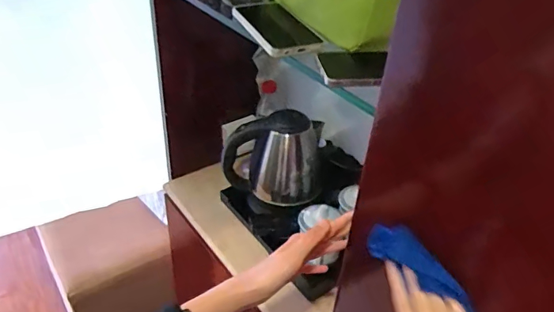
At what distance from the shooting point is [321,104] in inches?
38.07

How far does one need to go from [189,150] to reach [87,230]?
622 mm

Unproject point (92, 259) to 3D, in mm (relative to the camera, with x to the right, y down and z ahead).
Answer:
(-607, 339, 1482)

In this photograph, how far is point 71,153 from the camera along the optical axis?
96.3 cm

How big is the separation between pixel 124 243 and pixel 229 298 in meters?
1.139

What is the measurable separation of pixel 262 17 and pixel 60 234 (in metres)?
1.103

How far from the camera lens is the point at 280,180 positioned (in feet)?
3.101

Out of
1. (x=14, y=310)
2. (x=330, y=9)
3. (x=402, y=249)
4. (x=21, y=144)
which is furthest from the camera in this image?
(x=14, y=310)

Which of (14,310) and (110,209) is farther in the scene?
(14,310)

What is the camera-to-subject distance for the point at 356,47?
1.893ft

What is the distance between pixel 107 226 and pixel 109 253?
0.292 ft

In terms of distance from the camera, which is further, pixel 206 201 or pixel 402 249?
pixel 206 201

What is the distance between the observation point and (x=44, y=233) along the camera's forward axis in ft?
4.790

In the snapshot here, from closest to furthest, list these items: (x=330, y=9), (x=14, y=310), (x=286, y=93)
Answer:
1. (x=330, y=9)
2. (x=286, y=93)
3. (x=14, y=310)

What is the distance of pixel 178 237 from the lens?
108.3cm

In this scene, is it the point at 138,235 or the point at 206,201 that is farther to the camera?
the point at 138,235

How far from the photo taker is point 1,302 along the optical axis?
182.9 centimetres

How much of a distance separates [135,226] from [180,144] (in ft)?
1.851

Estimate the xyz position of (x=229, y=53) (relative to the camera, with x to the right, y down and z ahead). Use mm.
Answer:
(-106, -232, 1019)

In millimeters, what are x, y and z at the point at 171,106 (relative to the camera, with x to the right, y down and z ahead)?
(-249, -117, 1062)

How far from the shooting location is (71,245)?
1.477 m

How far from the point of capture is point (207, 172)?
1115mm

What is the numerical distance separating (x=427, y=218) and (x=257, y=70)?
51.6 cm
